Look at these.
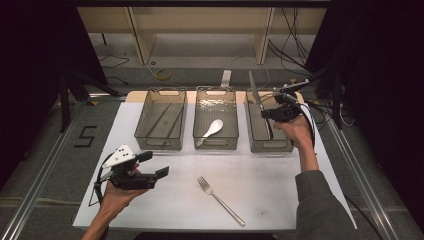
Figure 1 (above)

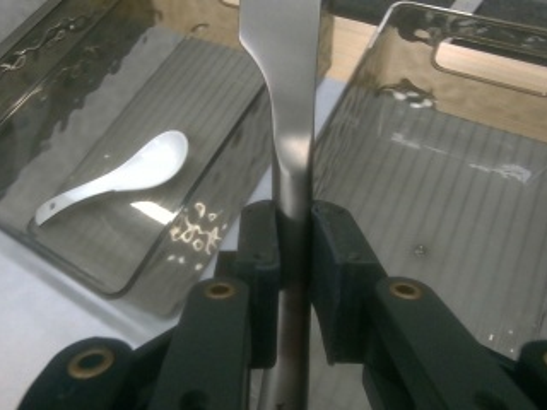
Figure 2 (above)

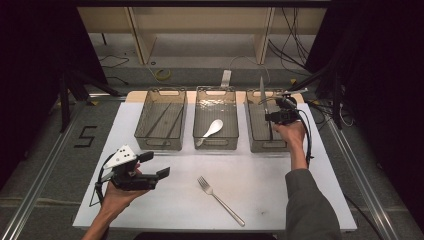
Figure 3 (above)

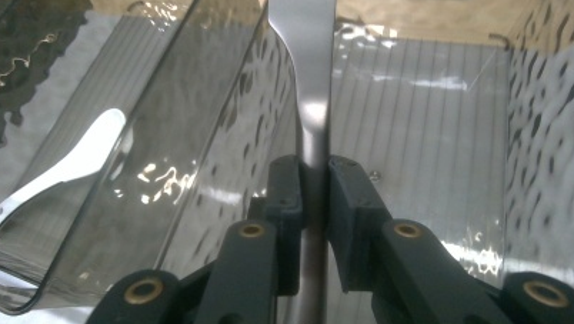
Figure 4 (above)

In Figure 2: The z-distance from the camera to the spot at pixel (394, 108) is 30.4cm.
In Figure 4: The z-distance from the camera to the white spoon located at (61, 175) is 22.7cm.
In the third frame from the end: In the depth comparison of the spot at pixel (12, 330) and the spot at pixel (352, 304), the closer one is the spot at pixel (352, 304).
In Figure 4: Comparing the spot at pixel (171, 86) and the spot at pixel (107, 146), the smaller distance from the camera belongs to the spot at pixel (171, 86).
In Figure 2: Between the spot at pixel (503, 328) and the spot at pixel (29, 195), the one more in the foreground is the spot at pixel (503, 328).
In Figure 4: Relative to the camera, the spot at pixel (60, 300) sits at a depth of 13.9cm.
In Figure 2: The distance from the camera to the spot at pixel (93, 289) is 26.1cm.
